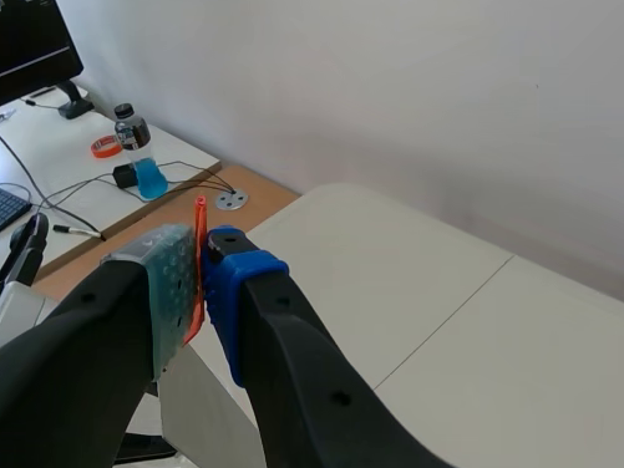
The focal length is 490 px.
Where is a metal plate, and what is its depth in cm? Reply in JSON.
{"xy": [236, 201], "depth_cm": 110.1}
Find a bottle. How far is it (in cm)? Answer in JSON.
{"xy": [133, 135], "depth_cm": 105.2}
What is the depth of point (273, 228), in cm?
66.2
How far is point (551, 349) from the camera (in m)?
0.46
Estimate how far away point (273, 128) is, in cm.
101.8
